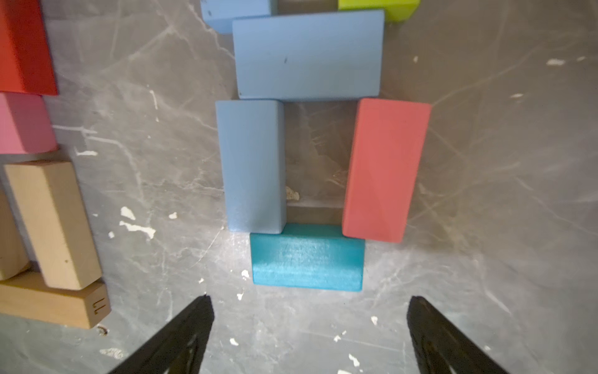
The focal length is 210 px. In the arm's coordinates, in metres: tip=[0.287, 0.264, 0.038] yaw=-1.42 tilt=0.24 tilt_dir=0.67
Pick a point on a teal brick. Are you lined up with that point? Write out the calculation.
Teal brick: at (307, 260)
Going straight down, the gripper lands at: (310, 281)
Gap right in the picture: about -0.001 m
Gap up in the picture: about 0.011 m
Picture right, in the arm's axes = (cos(yaw), sin(yaw)) = (cos(-1.42), sin(-1.42)) = (0.150, -0.989)
Picture up, in the arm's axes = (-sin(yaw), cos(yaw)) = (0.989, 0.150)
Move = gap right * picture right + gap up * picture up = -0.001 * (0.150, -0.989) + 0.011 * (0.989, 0.150) = (0.011, 0.003) m
Goal = tip + move = (0.287, 0.264) + (0.011, 0.003) = (0.298, 0.267) m
Length of the move = sqrt(0.011^2 + 0.003^2) = 0.011 m
Lined up (within 0.02 m)? 0.011 < 0.02, so yes
